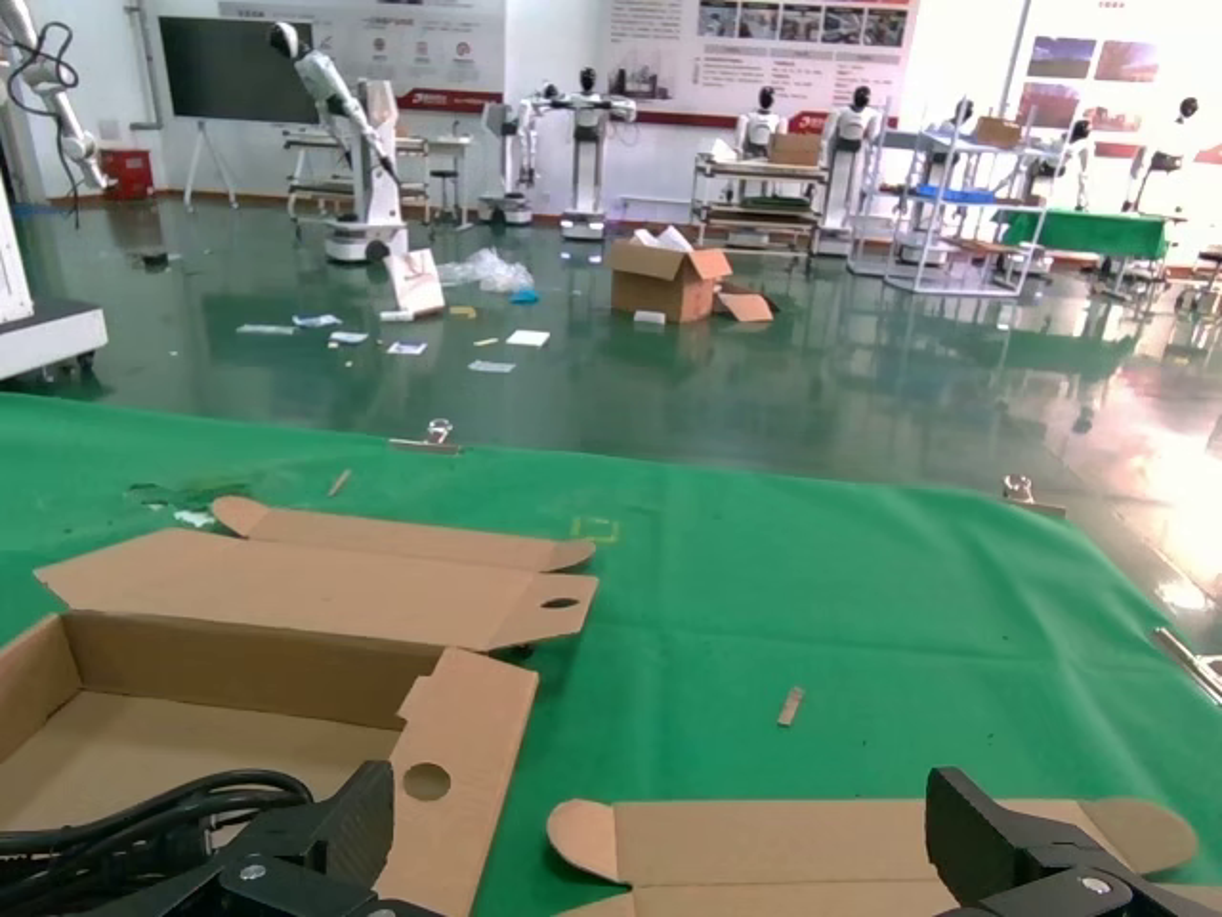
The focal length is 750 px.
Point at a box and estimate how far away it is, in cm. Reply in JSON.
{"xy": [663, 281], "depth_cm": 401.2}
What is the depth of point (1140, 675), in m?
0.484
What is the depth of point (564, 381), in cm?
320.9
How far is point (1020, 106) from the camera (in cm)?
502.4
